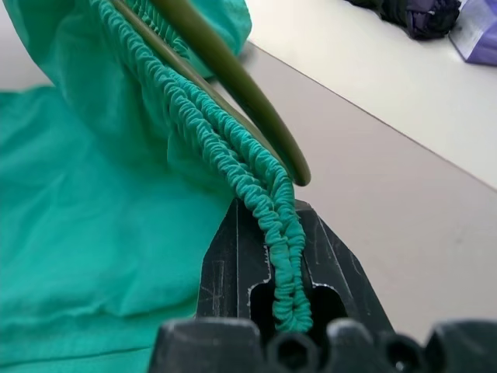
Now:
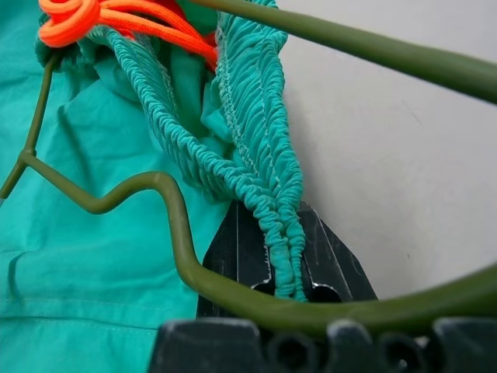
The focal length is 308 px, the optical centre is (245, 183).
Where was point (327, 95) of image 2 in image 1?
hidden
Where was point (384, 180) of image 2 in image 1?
hidden
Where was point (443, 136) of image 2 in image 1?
[394, 265]
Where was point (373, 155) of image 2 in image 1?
hidden
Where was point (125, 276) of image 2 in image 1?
out of view
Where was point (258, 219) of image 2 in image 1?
on the gripper
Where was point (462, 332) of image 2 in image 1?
on the gripper
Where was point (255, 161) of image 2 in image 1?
moved
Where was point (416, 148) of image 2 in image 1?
[372, 274]
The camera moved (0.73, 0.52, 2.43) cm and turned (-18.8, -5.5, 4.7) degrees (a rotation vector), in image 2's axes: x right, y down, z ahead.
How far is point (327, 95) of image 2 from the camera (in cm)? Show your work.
In image 1: hidden, so can't triangulate
Depth by eye ≈ 17.3 cm
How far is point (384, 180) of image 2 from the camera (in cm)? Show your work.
In image 1: hidden, so can't triangulate
Depth by eye ≈ 15.1 cm
